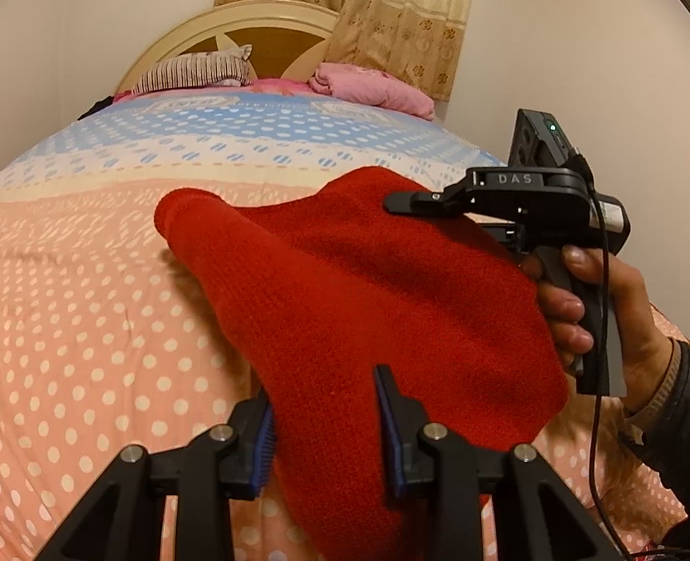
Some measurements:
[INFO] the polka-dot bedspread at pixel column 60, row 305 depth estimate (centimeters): 17
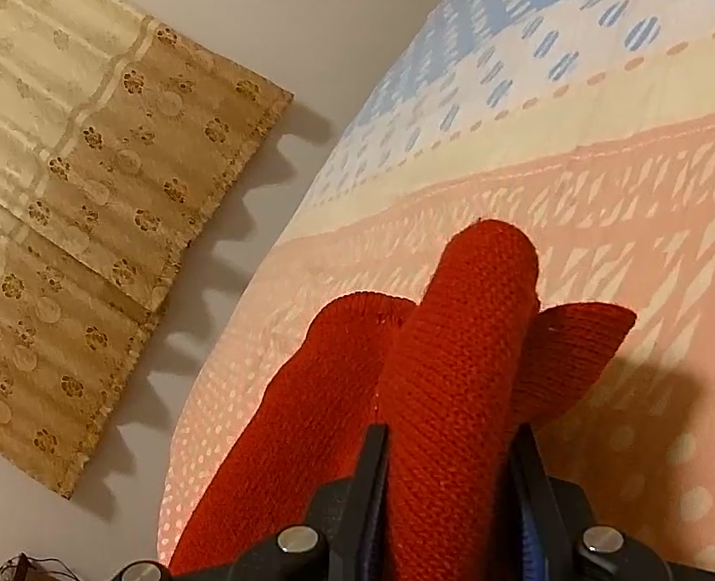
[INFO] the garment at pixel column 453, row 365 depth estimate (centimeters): 10
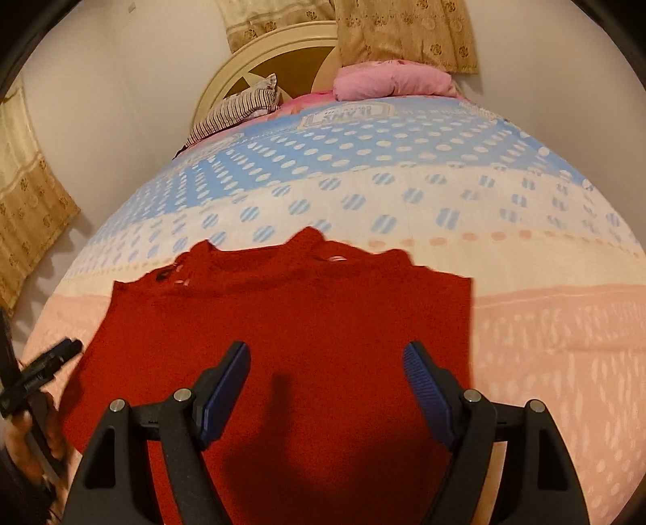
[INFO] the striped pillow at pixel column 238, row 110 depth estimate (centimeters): 111
